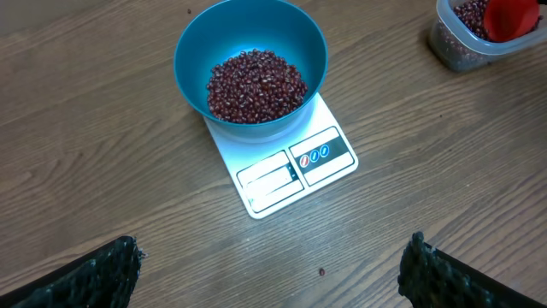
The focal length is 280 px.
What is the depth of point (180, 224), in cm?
34.6
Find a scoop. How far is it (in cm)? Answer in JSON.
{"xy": [511, 15], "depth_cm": 35.9}
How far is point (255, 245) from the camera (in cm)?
33.6
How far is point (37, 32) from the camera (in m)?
0.45
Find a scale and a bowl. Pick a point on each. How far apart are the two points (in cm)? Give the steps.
Scale: at (285, 163), depth ~ 34.8 cm
Bowl: at (240, 26), depth ~ 35.3 cm
Gap in the image plane ~ 18.4 cm
Depth gap = 35.3 - 34.8 = 0.5 cm
Straight-line distance = sqrt(gap in the image plane**2 + depth gap**2) = sqrt(18.4**2 + 0.5**2) = 18.4 cm
